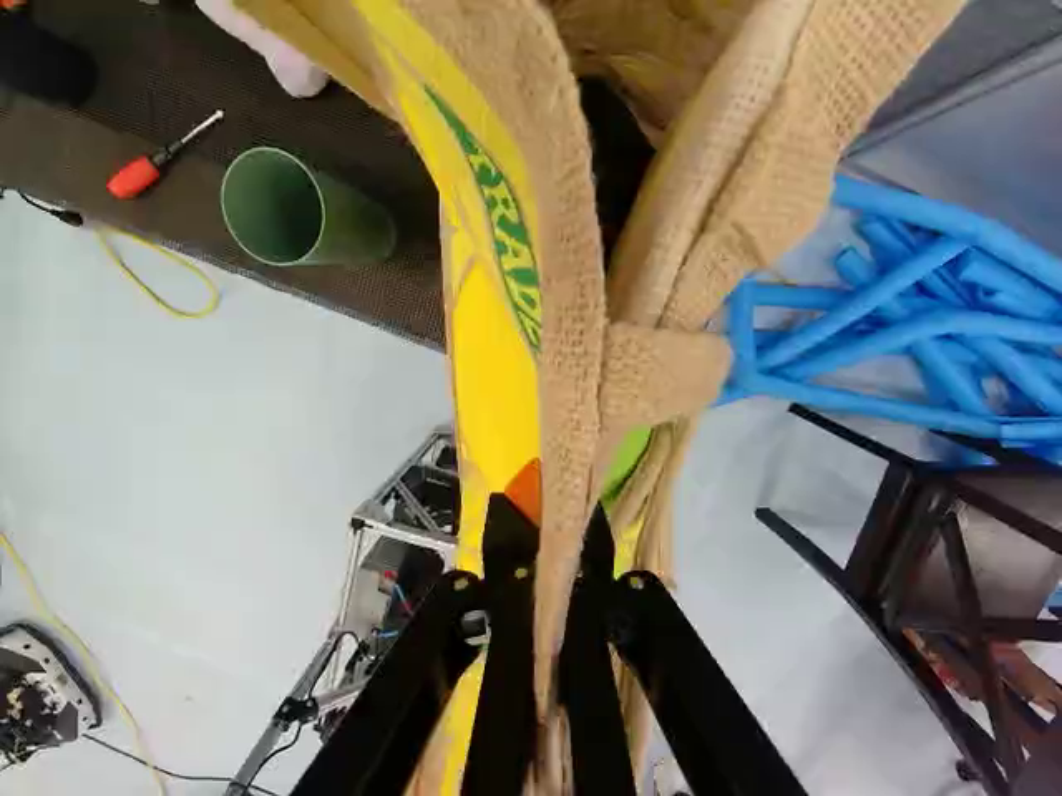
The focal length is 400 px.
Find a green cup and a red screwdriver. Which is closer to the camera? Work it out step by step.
Green cup: at (289, 214), depth ≈ 38.3 cm
Red screwdriver: at (141, 173), depth ≈ 44.6 cm
Depths: 38.3 < 44.6
Answer: green cup
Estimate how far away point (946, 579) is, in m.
0.773
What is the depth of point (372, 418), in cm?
122.6
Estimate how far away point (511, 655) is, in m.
0.102
